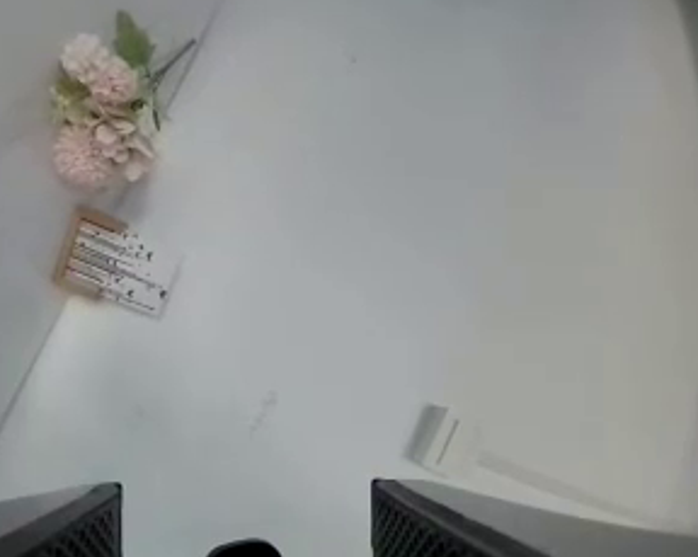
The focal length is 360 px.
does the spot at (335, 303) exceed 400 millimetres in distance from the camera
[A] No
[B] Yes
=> B
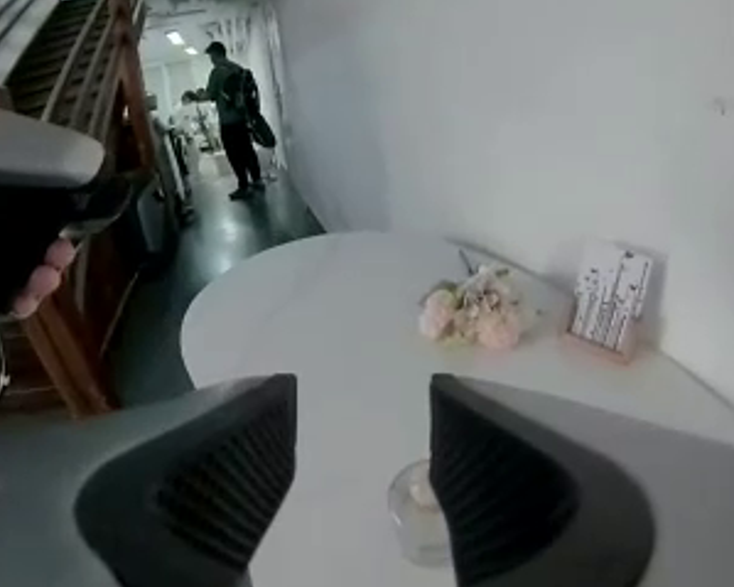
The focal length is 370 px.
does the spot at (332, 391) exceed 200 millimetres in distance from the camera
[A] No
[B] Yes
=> B
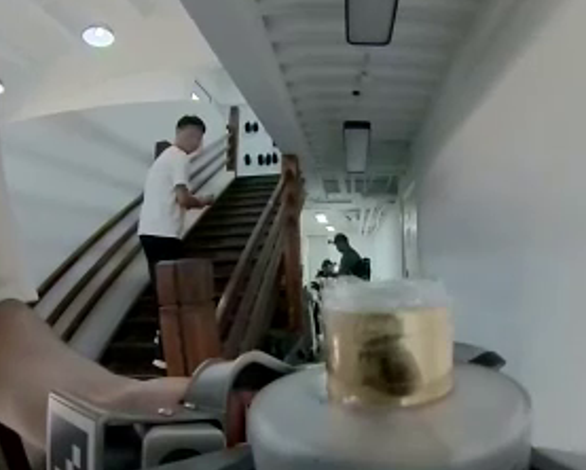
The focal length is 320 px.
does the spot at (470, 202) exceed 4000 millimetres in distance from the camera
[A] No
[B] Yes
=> A
